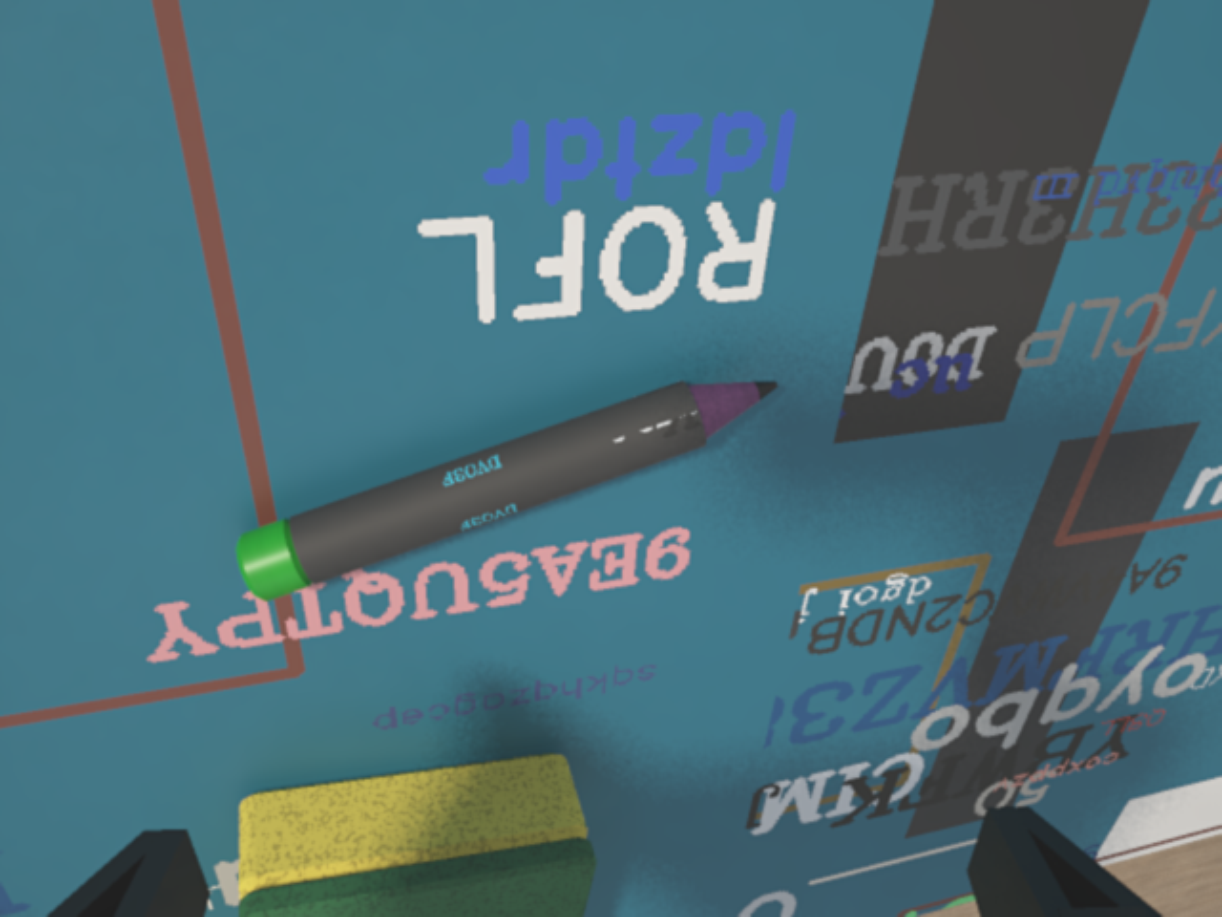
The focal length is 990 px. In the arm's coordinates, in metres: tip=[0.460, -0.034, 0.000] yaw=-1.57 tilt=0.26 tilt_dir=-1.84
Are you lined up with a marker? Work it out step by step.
Marker: at (487, 486)
Going straight down, the gripper lands at: (493, 519)
Error right in the image ≈ 0.000 m
Error up in the image ≈ 0.007 m
Image right, in the arm's axes = (cos(yaw), sin(yaw)) = (cos(-1.57), sin(-1.57)) = (0.001, -1.000)
Image up, in the arm's axes = (-sin(yaw), cos(yaw)) = (1.000, 0.001)
Move = error right × image right + error up × image up = 0.000 × (0.001, -1.000) + 0.007 × (1.000, 0.001) = (0.007, 0.000) m
New position = tip + move = (0.460, -0.034) + (0.007, 0.000) = (0.467, -0.034) m
Distance to move = √(0.007² + 0.000²) = 0.007 m
Lined up (within 0.02 m)? 0.007 < 0.02, so yes
